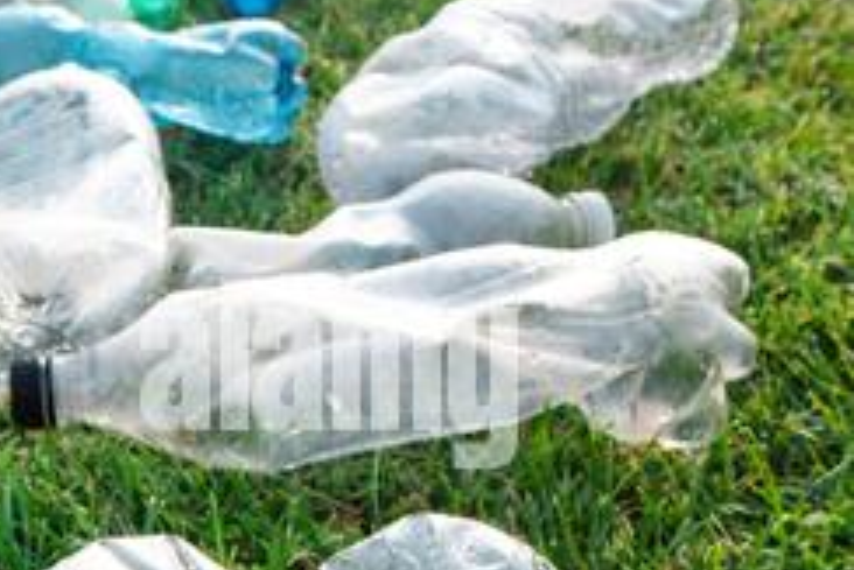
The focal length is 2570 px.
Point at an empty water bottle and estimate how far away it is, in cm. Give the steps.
Location: (418, 354)
Endpoints: (12, 396), (740, 326)
Span in the image = sqrt((740 - 12)**2 + (396 - 326)**2) = 731 px
True span ~ 29.5 cm
Distance from the camera = focal length * true span / span in the image = 2570 * 29.5 / 731 = 103.7 cm
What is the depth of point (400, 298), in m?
1.06
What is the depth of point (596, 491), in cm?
100.6
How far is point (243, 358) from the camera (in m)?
1.04
